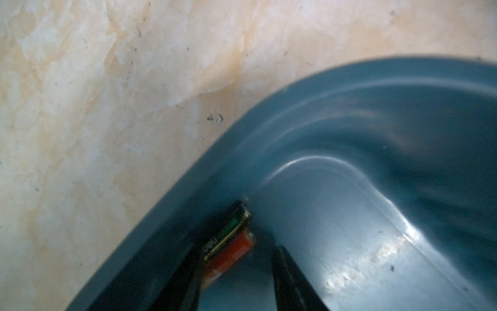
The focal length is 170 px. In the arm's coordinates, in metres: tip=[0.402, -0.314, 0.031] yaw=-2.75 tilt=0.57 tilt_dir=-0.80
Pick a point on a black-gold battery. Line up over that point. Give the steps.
Black-gold battery: at (240, 215)
Going straight down, the gripper lands at: (244, 252)
Error right in the picture ~ -0.002 m
Error up in the picture ~ 0.018 m
Picture right, in the arm's axes = (cos(yaw), sin(yaw)) = (cos(-2.75), sin(-2.75)) = (-0.924, -0.382)
Picture up, in the arm's axes = (-sin(yaw), cos(yaw)) = (0.382, -0.924)
Move = error right * picture right + error up * picture up = -0.002 * (-0.924, -0.382) + 0.018 * (0.382, -0.924) = (0.009, -0.016) m
New position = tip + move = (0.402, -0.314) + (0.009, -0.016) = (0.411, -0.330) m
Length of the move = sqrt(0.009**2 + (-0.016)**2) = 0.018 m
Lined up to begin with (within 0.02 m)? 0.018 < 0.02, so yes
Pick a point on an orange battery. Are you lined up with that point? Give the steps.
Orange battery: at (242, 242)
Going straight down, the gripper lands at: (244, 252)
Error right in the picture ~ 0.000 m
Error up in the picture ~ 0.004 m
Picture right, in the arm's axes = (cos(yaw), sin(yaw)) = (cos(-2.75), sin(-2.75)) = (-0.924, -0.382)
Picture up, in the arm's axes = (-sin(yaw), cos(yaw)) = (0.382, -0.924)
Move = error right * picture right + error up * picture up = 0.000 * (-0.924, -0.382) + 0.004 * (0.382, -0.924) = (0.002, -0.004) m
New position = tip + move = (0.402, -0.314) + (0.002, -0.004) = (0.404, -0.318) m
Length of the move = sqrt(0.002**2 + (-0.004)**2) = 0.004 m
Lined up (within 0.02 m)? 0.004 < 0.02, so yes
